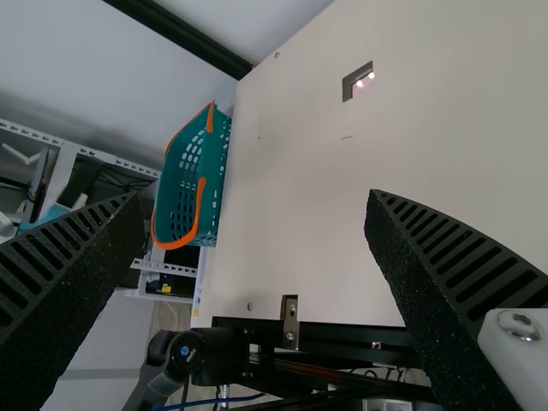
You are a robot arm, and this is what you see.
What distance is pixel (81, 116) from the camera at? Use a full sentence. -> In camera coordinates, pixel (81, 116) has a depth of 121.6 cm.
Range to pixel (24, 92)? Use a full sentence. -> Pixel (24, 92) sits 109.3 cm from the camera.
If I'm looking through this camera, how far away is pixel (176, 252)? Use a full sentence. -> The camera sees pixel (176, 252) at a depth of 148.7 cm.
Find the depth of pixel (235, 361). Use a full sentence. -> Pixel (235, 361) appears at a camera distance of 58.0 cm.
